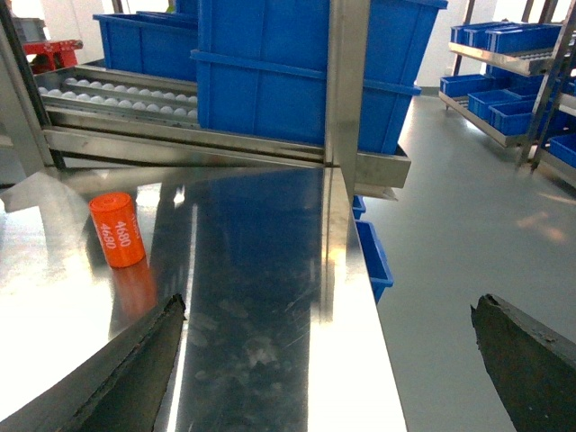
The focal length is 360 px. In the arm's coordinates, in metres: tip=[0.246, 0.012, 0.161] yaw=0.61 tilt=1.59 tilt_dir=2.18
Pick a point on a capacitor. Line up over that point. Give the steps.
Capacitor: at (116, 229)
Going straight down, the gripper lands: below the image
Error right in the image: about -0.221 m
Error up in the image: about 0.283 m
Image right, in the arm's axes = (cos(yaw), sin(yaw)) = (cos(0.61), sin(0.61)) = (0.820, 0.573)
Image up, in the arm's axes = (-sin(yaw), cos(yaw)) = (-0.573, 0.820)
Move = error right * image right + error up * image up = -0.221 * (0.820, 0.573) + 0.283 * (-0.573, 0.820) = (-0.343, 0.105) m
Target = tip + move = (0.246, 0.012) + (-0.343, 0.105) = (-0.097, 0.117) m
Length of the move = sqrt((-0.343)^2 + 0.105^2) = 0.359 m
Lined up before moving (within 0.02 m)? 0.359 >= 0.02, so no
